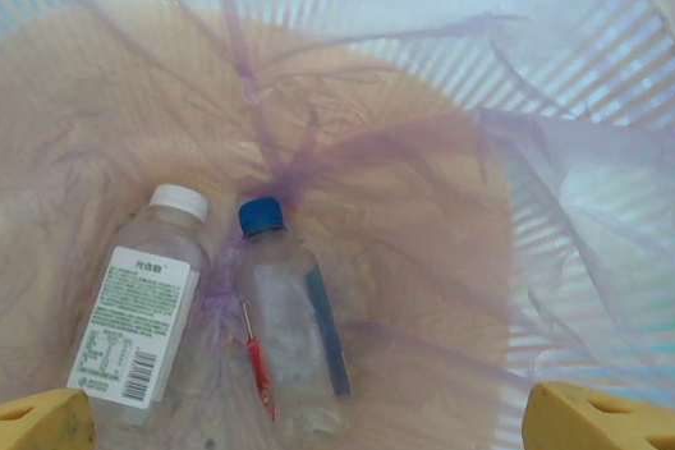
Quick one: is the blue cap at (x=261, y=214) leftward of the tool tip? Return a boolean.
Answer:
true
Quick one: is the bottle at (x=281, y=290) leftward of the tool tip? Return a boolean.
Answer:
true
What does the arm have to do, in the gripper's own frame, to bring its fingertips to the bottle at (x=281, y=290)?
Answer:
1.5 cm left / 12.0 cm down / 22.6 cm forward
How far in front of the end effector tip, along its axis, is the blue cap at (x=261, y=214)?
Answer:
roughly 25.0 cm
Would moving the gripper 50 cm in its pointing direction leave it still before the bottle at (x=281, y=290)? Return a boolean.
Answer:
false
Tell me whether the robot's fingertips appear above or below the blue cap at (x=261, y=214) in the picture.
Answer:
below
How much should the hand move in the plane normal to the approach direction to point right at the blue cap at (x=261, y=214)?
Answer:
3.0 cm left / 7.2 cm down
